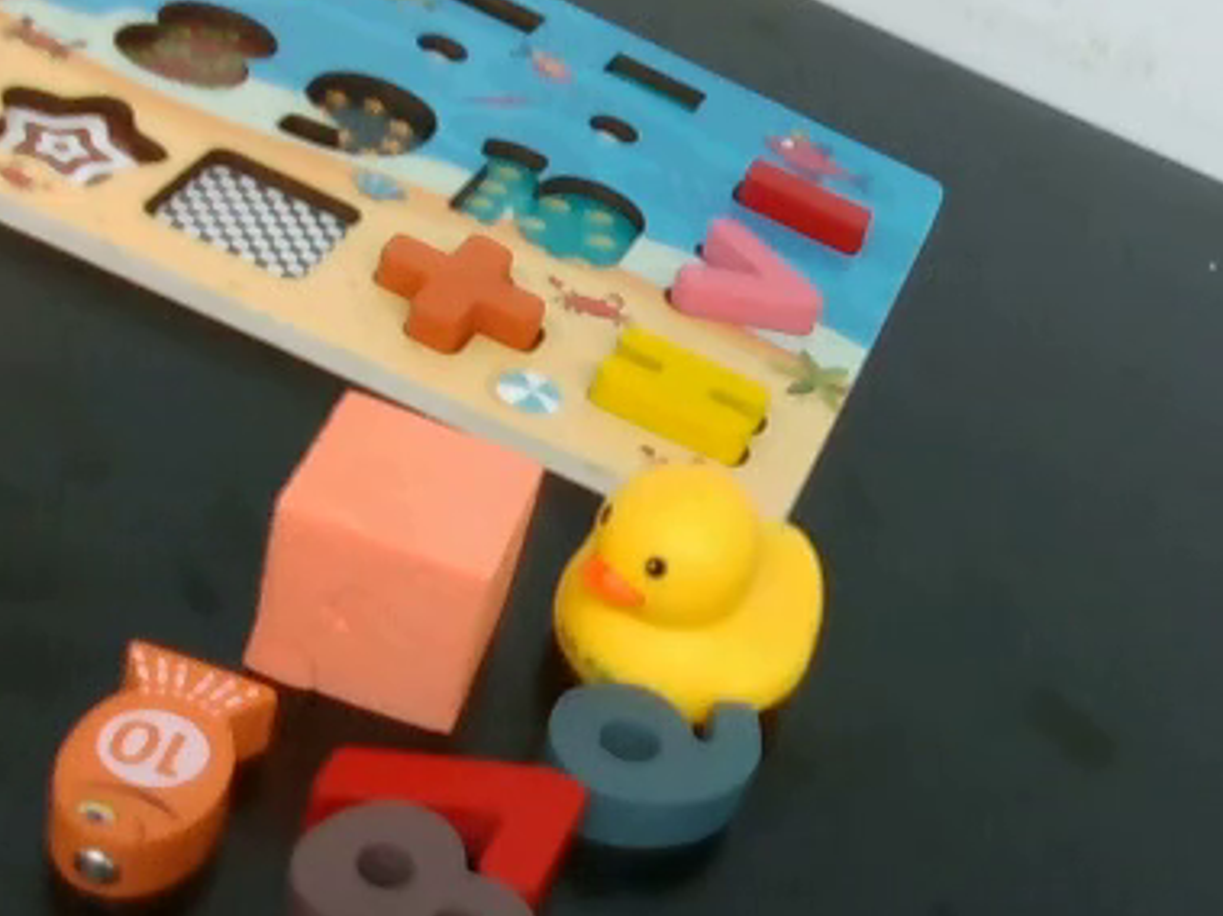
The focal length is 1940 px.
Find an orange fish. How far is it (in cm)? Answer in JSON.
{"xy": [156, 782], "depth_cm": 28.8}
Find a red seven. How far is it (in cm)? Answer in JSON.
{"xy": [450, 817], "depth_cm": 30.6}
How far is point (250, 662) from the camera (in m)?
0.325
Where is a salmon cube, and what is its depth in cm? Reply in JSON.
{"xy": [401, 559], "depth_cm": 31.0}
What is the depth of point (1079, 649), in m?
0.404
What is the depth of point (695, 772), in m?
0.330
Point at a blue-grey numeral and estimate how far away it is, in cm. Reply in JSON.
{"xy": [659, 762], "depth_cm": 32.8}
